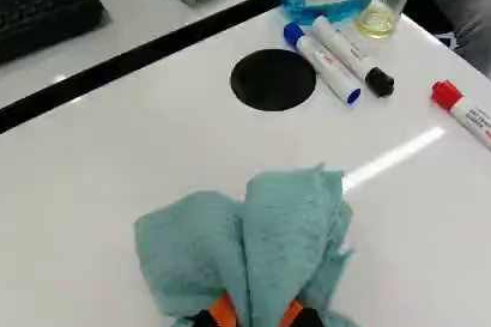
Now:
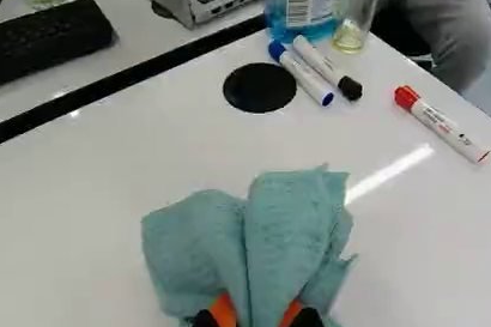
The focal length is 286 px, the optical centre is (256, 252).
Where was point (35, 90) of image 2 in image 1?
[15, 81]
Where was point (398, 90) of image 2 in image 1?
[436, 86]
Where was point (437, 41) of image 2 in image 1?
[461, 18]
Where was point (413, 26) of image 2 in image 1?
[435, 0]
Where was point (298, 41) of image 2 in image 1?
[319, 23]
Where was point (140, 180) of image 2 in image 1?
[136, 192]
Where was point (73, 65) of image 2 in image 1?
[58, 50]
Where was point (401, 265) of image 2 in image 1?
[438, 302]
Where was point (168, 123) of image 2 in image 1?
[167, 123]
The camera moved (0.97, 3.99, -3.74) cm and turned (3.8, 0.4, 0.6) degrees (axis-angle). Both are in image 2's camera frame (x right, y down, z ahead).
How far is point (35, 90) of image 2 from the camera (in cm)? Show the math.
Same point in image 1: (15, 81)
Lens distortion: too large to triangulate
Depth: about 35.4 cm
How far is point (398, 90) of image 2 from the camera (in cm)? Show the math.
Same point in image 1: (436, 86)
Lens distortion: small
Without the rotation = (436, 86) rotated by (-3.8, -0.4, -0.6) degrees = (425, 109)
Disparity in x = 425 - 398 = 27 px
Pixels from centre = 425 - 256 = 169 px
Depth = (focal length * move right - pixels from centre * move ahead) / disparity = (286 * 0.97 - 169 * (-3.74)) / 27 = (277.42 - (-632.06)) / 27 = 909.48 / 27 = 33.7 cm
